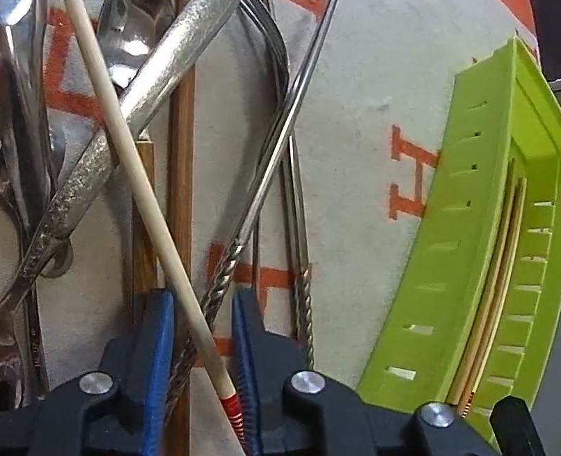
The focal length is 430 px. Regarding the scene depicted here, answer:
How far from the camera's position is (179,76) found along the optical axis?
0.424 feet

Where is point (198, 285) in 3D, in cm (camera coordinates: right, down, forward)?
(-2.8, 2.0, 14.8)

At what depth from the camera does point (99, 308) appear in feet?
0.421

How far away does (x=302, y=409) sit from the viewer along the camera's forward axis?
3.06 inches

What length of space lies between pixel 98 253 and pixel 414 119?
6.58 inches

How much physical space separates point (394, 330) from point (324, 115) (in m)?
0.102

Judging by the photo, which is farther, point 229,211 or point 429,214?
point 429,214

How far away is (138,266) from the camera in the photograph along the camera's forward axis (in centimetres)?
13.1

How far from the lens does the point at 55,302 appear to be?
0.394ft

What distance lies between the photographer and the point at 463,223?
0.611ft

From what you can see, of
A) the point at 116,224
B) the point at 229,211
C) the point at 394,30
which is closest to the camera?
the point at 116,224

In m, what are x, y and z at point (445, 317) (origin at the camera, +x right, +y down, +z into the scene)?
(0.071, 0.038, 0.170)

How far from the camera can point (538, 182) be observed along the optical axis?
276mm

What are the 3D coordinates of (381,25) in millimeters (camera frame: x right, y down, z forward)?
(57, -103, 203)

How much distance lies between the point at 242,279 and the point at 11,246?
0.268 ft

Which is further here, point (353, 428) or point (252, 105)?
point (252, 105)

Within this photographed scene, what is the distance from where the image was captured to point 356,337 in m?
0.189

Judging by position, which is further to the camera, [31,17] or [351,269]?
[351,269]

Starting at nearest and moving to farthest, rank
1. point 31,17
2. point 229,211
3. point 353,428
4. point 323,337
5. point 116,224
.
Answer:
1. point 353,428
2. point 31,17
3. point 116,224
4. point 229,211
5. point 323,337

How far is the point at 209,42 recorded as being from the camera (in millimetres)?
136

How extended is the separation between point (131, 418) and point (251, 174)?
106mm

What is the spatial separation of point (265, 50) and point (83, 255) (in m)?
0.106

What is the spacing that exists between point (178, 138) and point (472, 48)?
22.5 cm
